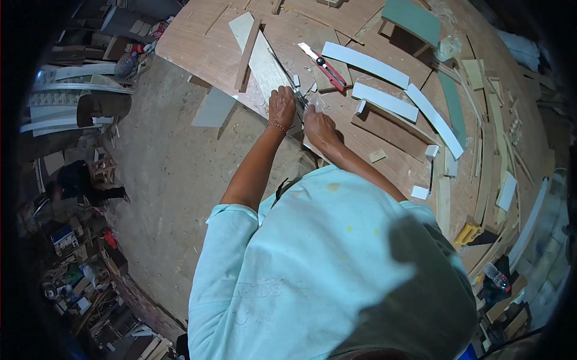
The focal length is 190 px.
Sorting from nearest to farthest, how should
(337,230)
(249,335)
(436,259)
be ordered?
(249,335), (436,259), (337,230)

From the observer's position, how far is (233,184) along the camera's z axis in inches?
11.81

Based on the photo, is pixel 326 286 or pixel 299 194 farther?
pixel 299 194

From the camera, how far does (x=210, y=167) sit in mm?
1380

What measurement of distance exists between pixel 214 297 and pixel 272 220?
5.31 inches

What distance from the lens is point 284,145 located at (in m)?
1.310

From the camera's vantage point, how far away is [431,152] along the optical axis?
1.346 ft

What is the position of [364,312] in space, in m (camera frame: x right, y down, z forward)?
(0.065, 0.124, 0.143)

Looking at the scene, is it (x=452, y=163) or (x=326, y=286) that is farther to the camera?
(x=452, y=163)

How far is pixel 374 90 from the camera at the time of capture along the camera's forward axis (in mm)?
439

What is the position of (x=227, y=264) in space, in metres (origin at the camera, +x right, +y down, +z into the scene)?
(-0.086, 0.095, 0.198)

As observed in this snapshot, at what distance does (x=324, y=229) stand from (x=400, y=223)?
10.6 cm

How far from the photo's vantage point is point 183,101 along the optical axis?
1306mm

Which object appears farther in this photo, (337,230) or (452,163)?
(452,163)

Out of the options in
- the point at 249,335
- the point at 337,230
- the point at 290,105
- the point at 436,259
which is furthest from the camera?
the point at 290,105

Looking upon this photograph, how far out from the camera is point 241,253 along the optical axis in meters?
0.216

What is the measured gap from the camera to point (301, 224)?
0.249 metres

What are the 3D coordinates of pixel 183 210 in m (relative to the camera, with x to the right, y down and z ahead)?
(-1.081, 0.232, 1.492)

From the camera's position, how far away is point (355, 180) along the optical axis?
320 millimetres

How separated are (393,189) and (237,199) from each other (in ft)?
0.995

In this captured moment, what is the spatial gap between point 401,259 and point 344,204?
4.80 inches

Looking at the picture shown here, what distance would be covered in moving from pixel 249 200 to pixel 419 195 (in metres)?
0.500

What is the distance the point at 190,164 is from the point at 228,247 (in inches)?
58.88
